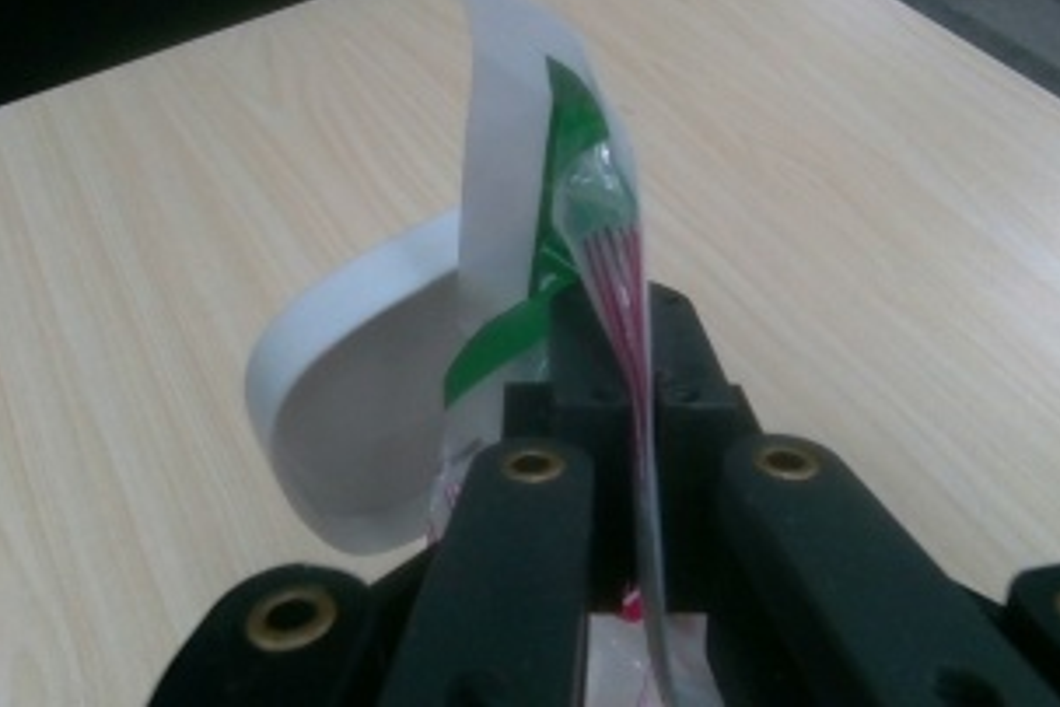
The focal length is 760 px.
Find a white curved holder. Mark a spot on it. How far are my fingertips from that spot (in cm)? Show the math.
Where the fingertips would meet: at (600, 330), depth: about 11.2 cm
White curved holder: at (358, 344), depth: about 11.2 cm
Forward = object depth - fingertip depth = 11.2 - 11.2 = 0.0 cm
Right of the fingertips: about -3.6 cm
Down from the fingertips: about 0.2 cm
Distance = sqrt(forward^2 + right^2 + down^2) = sqrt(0.0^2 + (-3.6)^2 + 0.2^2) = 3.6 cm
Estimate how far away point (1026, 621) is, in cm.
5.5
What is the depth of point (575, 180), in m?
0.094
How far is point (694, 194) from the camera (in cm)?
36.2
